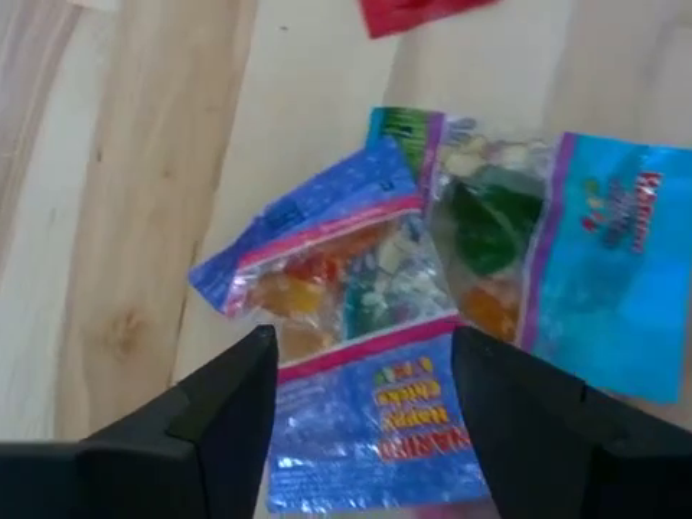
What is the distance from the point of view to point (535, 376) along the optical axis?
0.261ft

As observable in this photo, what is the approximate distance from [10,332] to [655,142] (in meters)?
0.211

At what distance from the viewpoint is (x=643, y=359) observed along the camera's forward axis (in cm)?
13.5

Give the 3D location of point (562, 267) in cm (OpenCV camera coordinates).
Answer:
(6.1, 0.2, 13.4)

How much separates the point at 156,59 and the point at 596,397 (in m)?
0.145

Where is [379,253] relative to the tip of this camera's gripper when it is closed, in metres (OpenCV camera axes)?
(0.005, -0.022, 0.024)

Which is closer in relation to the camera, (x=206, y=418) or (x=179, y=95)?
(x=206, y=418)

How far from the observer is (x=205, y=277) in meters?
0.141

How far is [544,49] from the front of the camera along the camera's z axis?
0.138 meters

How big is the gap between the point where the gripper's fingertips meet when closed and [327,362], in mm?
29

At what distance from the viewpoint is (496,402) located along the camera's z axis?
8.4 centimetres

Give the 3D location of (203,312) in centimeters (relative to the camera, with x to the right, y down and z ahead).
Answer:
(-4.6, 1.7, 14.8)

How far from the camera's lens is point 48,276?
0.148 metres

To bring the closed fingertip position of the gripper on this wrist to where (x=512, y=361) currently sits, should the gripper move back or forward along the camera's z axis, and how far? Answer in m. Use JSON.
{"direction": "back", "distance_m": 0.024}

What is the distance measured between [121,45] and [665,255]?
0.172 meters

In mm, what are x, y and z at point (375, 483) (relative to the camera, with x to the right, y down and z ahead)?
(8, 63, 130)

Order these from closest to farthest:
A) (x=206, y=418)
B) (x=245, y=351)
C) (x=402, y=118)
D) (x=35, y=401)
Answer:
(x=206, y=418) < (x=245, y=351) < (x=402, y=118) < (x=35, y=401)

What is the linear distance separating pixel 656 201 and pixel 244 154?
11.9 centimetres

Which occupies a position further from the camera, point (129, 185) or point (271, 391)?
point (129, 185)

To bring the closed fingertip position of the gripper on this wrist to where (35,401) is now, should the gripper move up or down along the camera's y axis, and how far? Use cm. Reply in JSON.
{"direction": "down", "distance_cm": 2.8}

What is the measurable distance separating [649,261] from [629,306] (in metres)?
0.014

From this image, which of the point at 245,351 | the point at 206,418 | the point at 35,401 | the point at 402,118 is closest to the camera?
the point at 206,418

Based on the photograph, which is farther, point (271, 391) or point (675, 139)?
point (675, 139)

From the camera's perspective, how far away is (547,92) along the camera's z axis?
139 mm

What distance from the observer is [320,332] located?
0.448ft

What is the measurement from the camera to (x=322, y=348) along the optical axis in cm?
13.6
